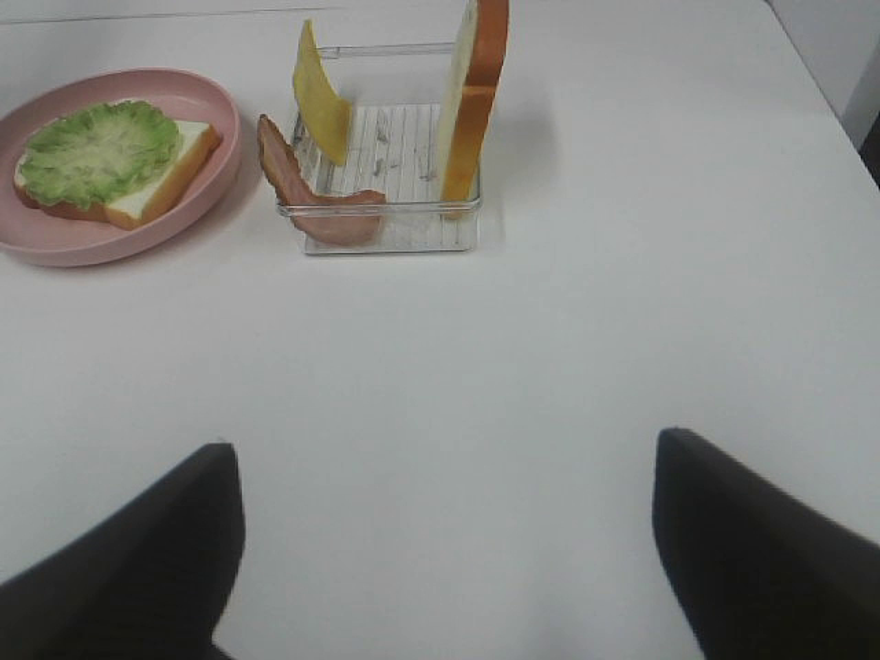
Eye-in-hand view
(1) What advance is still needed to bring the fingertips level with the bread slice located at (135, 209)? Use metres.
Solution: 0.376 metres.
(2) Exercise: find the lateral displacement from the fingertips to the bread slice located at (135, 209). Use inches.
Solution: Left by 8.0 inches.
